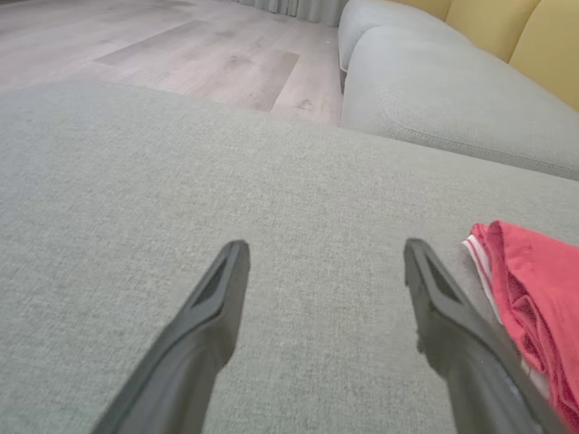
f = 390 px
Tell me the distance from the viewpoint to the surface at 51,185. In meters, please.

Roughly 0.268m.

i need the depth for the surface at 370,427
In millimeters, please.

Roughly 167mm.

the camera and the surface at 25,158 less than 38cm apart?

yes

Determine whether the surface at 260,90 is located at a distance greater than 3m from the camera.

no

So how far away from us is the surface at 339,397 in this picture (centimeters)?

Maybe 17.5cm.

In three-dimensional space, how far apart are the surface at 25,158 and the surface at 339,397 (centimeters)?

My estimate is 27.2cm.

